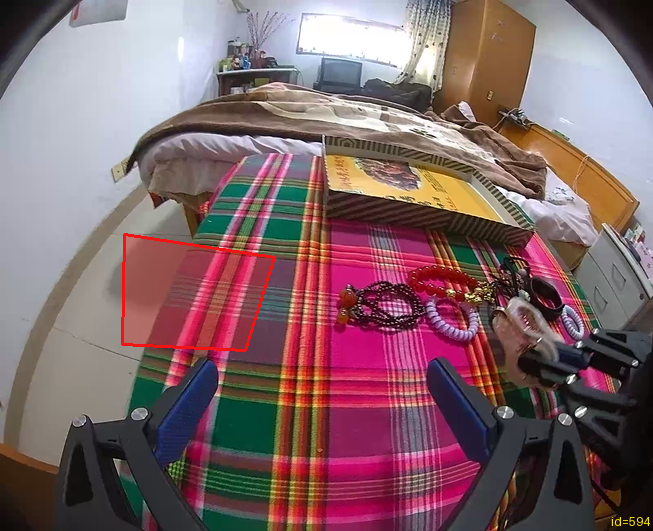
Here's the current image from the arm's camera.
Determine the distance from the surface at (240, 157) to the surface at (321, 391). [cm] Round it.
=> Straight-line distance, the surface at (240, 157) to the surface at (321, 391): 59 centimeters.
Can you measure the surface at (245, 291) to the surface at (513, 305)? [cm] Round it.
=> A string stretched from the surface at (245, 291) to the surface at (513, 305) would measure 22 centimeters.
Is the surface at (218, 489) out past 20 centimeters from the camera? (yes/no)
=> No.
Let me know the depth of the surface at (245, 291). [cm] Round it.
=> From where the picture was taken, the surface at (245, 291) is about 19 centimeters away.
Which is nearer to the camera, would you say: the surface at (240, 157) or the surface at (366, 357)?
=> Looking at the surface at (240, 157) and the surface at (366, 357), what sits nearer the lens is the surface at (366, 357).
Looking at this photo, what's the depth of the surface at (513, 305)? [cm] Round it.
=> The distance from the camera to the surface at (513, 305) is 16 centimeters.
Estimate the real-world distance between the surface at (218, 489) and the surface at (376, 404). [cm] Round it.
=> Between the surface at (218, 489) and the surface at (376, 404), the distance is 11 centimeters.
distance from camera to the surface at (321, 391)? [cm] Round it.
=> The distance between the lens and the surface at (321, 391) is 15 centimeters.
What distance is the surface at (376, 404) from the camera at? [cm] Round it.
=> The camera's distance to the surface at (376, 404) comes out to 14 centimeters.
